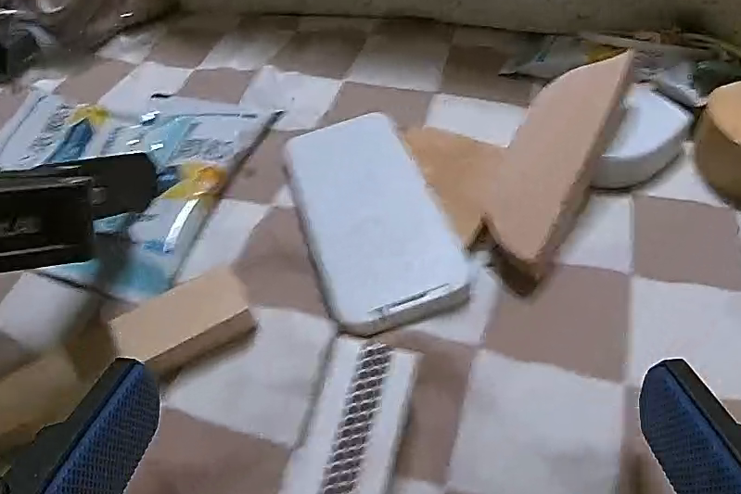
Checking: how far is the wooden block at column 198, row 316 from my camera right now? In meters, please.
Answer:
approx. 0.145 meters
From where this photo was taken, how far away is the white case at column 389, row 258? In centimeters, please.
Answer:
approx. 15.8 centimeters
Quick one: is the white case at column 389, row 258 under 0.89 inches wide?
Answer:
no
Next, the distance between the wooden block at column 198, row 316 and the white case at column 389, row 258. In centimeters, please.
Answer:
approx. 5.5 centimeters
